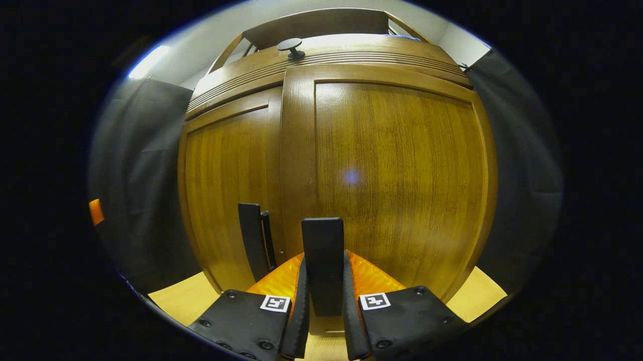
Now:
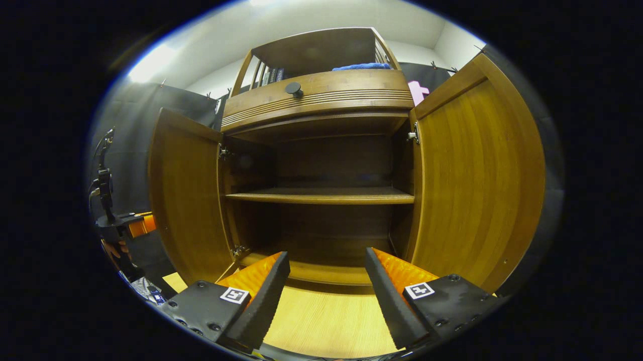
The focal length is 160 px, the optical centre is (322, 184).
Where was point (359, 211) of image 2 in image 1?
hidden
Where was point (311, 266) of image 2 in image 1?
hidden
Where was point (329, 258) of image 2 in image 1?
hidden
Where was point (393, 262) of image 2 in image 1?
on the gripper
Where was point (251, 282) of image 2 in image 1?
on the gripper
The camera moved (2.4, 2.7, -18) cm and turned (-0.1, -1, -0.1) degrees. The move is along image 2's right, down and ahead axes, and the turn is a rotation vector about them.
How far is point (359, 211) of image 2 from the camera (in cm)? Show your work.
In image 1: hidden, so can't triangulate
Depth by eye: about 72.0 cm
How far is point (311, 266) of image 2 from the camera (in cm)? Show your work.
In image 1: hidden, so can't triangulate
Depth by eye: about 48.9 cm
